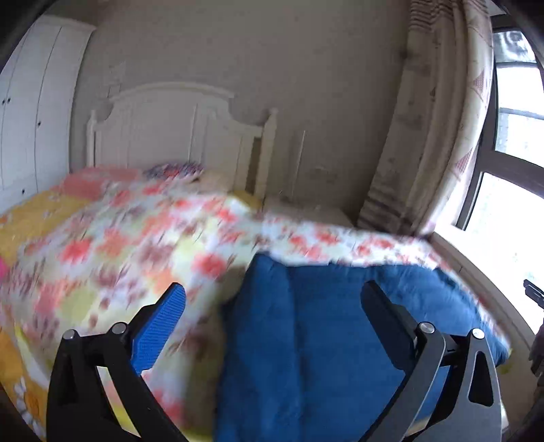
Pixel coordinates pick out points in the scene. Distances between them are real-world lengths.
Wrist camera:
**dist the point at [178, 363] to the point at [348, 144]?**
Approx. 135.2 cm.

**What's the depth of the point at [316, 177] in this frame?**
Approx. 130.0 cm.

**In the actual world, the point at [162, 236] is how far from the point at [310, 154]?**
Approx. 108.2 cm.

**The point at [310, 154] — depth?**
Approx. 123.8 cm.

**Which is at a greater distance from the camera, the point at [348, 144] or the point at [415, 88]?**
The point at [348, 144].

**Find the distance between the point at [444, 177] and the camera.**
Approx. 58.0 cm.

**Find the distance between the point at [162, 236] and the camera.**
Approx. 36.7 cm.

